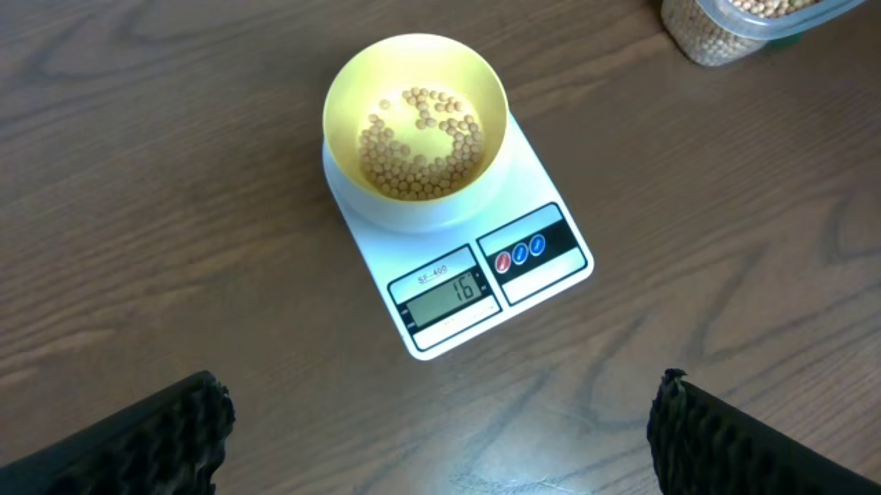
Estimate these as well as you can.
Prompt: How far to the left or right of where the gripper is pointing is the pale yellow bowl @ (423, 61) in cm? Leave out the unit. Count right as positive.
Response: -1.4

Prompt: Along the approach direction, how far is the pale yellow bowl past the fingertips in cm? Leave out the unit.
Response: 26.7

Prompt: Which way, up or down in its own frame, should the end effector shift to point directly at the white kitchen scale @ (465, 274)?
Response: down

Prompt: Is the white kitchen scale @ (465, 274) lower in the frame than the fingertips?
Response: no

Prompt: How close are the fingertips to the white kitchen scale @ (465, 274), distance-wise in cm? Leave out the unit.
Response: 23.2

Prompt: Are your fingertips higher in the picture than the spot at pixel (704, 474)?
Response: yes

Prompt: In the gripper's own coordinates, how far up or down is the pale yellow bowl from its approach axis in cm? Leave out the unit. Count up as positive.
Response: 5.2

